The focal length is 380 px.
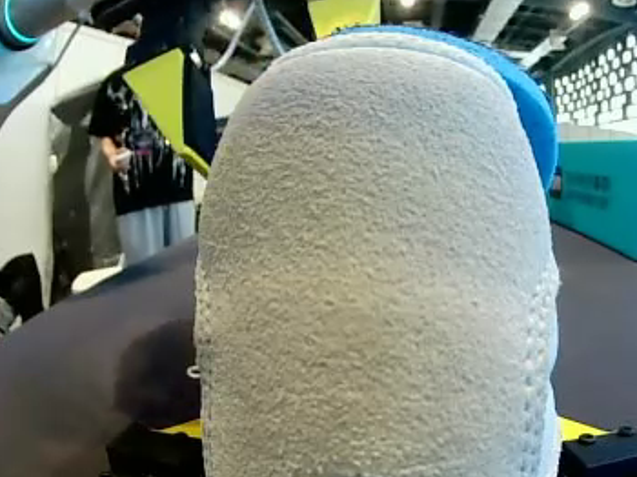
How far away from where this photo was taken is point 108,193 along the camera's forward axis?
7.930ft

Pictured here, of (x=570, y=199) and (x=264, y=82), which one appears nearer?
(x=264, y=82)

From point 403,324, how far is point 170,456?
0.059 meters

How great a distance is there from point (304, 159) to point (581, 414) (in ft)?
0.531

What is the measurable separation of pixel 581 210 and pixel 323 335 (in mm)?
559

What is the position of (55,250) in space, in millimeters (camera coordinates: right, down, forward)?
(-2078, 39, 2489)

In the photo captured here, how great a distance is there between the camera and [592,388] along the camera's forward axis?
142 millimetres

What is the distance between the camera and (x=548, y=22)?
5.183 metres

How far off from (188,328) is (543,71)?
7870mm

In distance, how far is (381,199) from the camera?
2.15 inches

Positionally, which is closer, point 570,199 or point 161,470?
point 161,470

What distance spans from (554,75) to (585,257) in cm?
770.3

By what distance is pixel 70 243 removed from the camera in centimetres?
247.3

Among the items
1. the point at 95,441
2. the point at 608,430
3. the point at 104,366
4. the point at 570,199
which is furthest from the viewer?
the point at 570,199

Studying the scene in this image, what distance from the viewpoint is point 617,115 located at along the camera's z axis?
4.720 m

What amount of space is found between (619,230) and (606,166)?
0.290 ft

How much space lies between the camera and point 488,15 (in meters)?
5.259

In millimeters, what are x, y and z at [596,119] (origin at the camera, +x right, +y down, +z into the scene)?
(4700, -2241, 5182)

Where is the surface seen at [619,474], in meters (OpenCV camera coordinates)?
(0.059, 0.047, 0.048)

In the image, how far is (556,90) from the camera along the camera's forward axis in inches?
233.16

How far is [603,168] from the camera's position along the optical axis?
15.39 inches

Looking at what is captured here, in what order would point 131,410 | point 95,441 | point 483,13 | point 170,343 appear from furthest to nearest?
point 483,13, point 170,343, point 131,410, point 95,441

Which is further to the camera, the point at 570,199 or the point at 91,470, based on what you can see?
the point at 570,199
